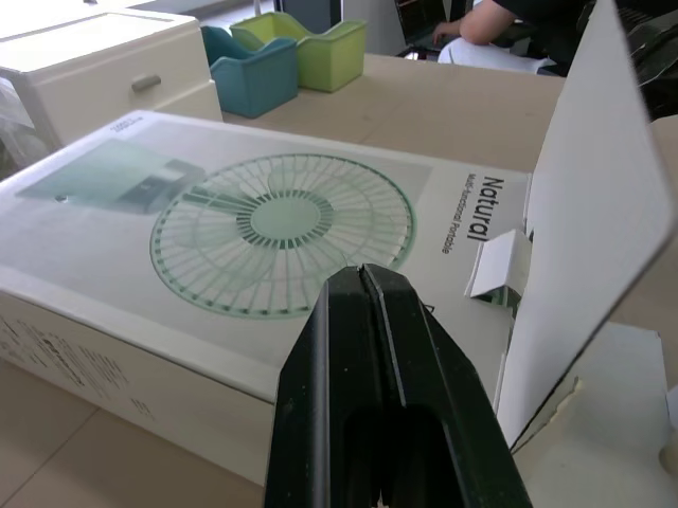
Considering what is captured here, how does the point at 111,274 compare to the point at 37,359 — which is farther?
the point at 37,359

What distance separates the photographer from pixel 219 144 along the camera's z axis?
0.222 metres

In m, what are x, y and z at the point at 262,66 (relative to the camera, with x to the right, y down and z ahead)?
(-0.080, -0.189, 0.422)

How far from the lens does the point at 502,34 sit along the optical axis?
95.0cm

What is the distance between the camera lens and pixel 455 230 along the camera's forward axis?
0.548 ft

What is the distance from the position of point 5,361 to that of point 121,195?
0.368 ft

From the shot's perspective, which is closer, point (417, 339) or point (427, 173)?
point (417, 339)

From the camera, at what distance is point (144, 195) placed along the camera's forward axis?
187 millimetres

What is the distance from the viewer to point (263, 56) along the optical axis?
418mm

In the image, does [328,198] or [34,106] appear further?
[34,106]

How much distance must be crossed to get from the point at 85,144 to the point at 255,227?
127 millimetres

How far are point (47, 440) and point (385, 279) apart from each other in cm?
18.7

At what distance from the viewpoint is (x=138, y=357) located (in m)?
0.132

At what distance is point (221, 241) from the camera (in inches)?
6.41

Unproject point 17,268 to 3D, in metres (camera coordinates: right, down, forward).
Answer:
(-0.120, 0.006, 0.153)

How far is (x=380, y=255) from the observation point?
0.154m

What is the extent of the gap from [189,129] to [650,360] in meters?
0.277
